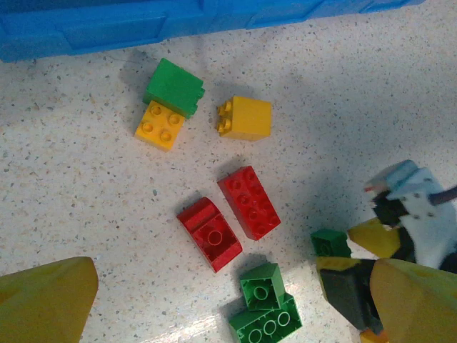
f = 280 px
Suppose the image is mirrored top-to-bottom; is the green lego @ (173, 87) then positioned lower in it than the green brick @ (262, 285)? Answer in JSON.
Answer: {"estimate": "yes"}
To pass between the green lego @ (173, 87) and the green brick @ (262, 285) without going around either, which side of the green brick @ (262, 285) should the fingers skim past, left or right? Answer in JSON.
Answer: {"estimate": "left"}
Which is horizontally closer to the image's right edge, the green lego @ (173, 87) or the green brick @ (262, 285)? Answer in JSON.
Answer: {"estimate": "the green brick"}
